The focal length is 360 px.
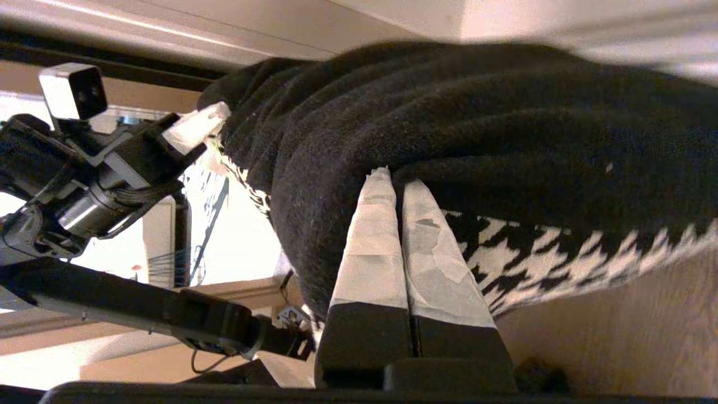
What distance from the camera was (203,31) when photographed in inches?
21.74

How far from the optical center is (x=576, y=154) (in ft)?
0.463

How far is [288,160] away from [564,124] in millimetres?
132

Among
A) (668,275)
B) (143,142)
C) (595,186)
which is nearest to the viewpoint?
(595,186)

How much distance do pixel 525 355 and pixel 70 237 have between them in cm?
81.2

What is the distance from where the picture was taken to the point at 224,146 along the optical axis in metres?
0.305

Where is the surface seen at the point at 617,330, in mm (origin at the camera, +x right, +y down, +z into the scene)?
(468, 233, 641)

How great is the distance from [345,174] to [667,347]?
2.371 feet

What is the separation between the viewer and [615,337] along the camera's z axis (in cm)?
64.4

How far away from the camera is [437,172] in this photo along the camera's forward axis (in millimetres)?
134

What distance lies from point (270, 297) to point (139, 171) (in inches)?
52.73

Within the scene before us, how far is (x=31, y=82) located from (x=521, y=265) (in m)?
0.680

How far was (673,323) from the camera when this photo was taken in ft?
1.899

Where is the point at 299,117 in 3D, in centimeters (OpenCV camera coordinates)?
(-3.6, -5.1, 21.6)

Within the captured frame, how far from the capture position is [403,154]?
0.140 metres

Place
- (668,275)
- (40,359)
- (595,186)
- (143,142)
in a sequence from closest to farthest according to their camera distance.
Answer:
(595,186) → (143,142) → (668,275) → (40,359)

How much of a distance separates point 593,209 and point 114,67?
2.350 ft

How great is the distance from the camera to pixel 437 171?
5.29 inches

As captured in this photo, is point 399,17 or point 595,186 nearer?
point 595,186

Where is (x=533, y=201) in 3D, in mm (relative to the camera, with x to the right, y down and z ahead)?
(68, 0, 140)

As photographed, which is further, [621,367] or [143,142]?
[621,367]

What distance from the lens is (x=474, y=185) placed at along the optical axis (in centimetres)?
13.6

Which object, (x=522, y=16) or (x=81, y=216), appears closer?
(x=81, y=216)
